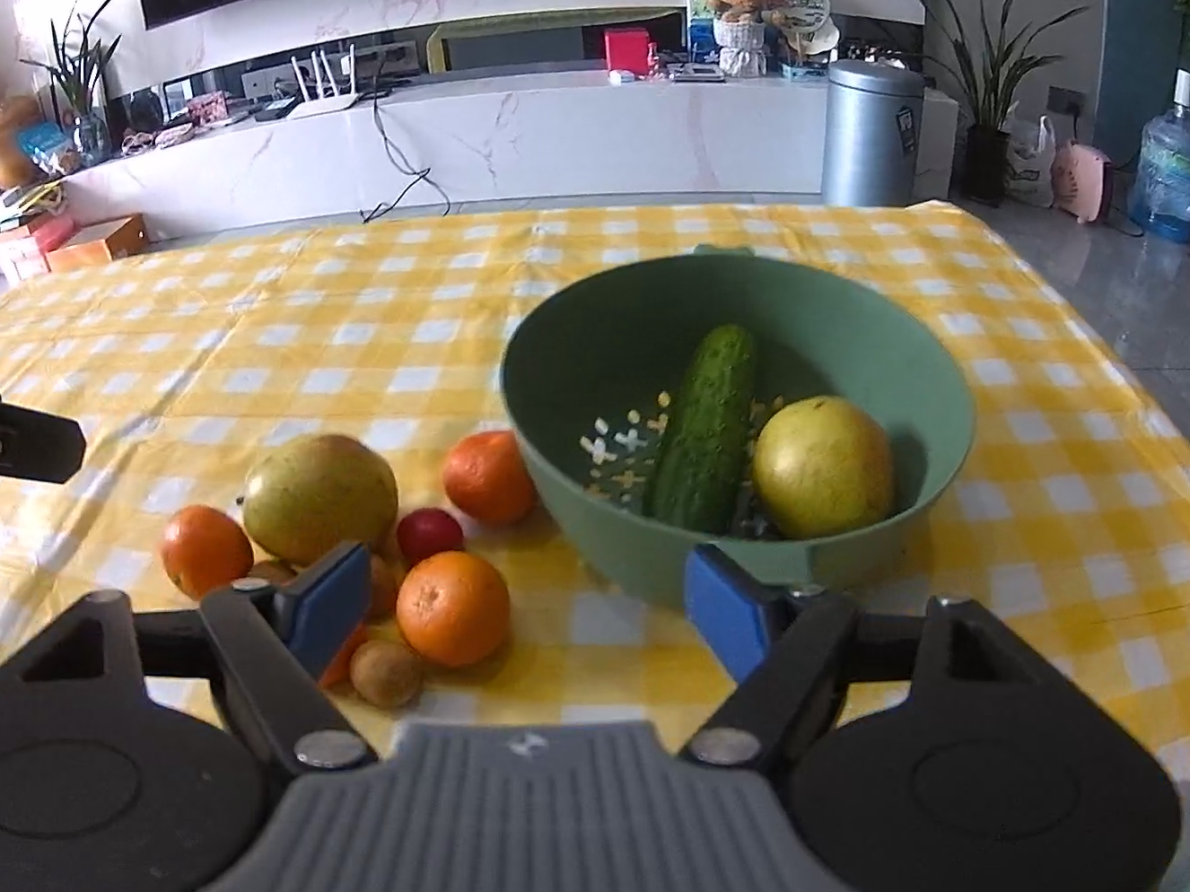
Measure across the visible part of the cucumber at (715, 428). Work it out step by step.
True size: about 3.8 cm
Opposite edges: (669, 416), (750, 438)
Size in the image = sqrt((750 - 669)^2 + (438 - 416)^2) = 84 px
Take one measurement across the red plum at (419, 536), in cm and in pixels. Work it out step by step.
True size: about 2.8 cm
Opposite edges: (398, 544), (459, 522)
Size in the image = sqrt((459 - 398)^2 + (544 - 522)^2) = 65 px
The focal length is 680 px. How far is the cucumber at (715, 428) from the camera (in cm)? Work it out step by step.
Depth = focal length * true size / size in the image = 680 * 3.8 / 84 = 30.8 cm
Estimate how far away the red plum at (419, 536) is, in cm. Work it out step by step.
Depth = focal length * true size / size in the image = 680 * 2.8 / 65 = 29.3 cm
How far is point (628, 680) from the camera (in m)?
0.234
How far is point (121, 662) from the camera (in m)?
0.064
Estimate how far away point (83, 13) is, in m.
1.629
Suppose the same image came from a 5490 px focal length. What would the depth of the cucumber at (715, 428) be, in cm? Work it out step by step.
Depth = focal length * true size / size in the image = 5490 * 3.8 / 84 = 248.4 cm
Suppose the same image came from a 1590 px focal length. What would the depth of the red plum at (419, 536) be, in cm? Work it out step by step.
Depth = focal length * true size / size in the image = 1590 * 2.8 / 65 = 68.5 cm
